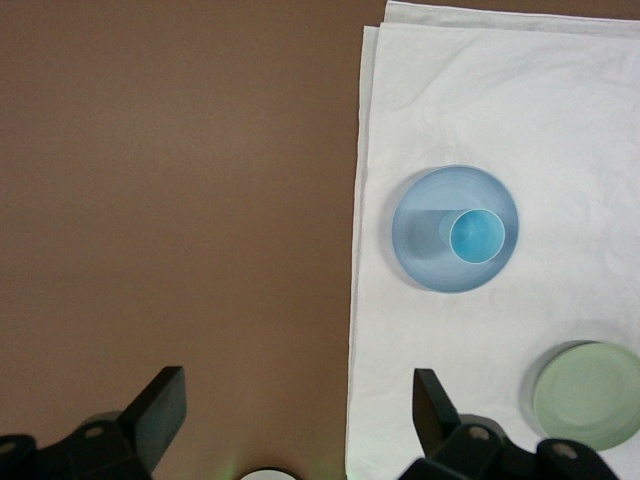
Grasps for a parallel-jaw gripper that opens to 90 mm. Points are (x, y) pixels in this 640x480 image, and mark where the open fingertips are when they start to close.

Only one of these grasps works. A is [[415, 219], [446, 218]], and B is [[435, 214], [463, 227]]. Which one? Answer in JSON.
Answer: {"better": "B", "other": "finger_hits_object"}

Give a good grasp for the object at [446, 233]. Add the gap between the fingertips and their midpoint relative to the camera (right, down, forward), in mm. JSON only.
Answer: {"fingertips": [[438, 245], [458, 208]], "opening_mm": 60, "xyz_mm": [180, -25, 558]}

